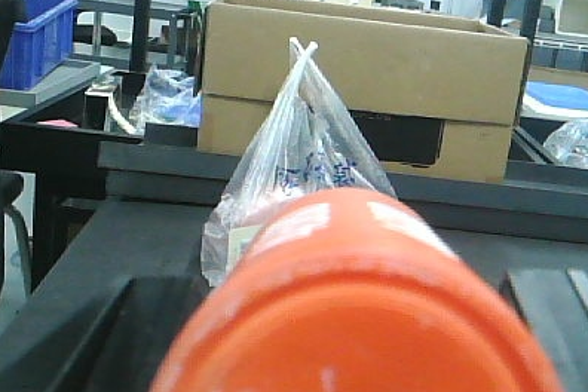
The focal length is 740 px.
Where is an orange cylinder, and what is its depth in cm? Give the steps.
Location: (357, 380)
Edge pixels: (172, 343), (538, 343)
Apparent span = 538 - 172 = 366 px
Physical span ~ 3.8 cm
Depth = focal length * physical span / apparent span = 740 * 3.8 / 366 = 7.7 cm
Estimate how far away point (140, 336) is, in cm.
9.3
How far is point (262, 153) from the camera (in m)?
0.80
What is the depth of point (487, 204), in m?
1.05
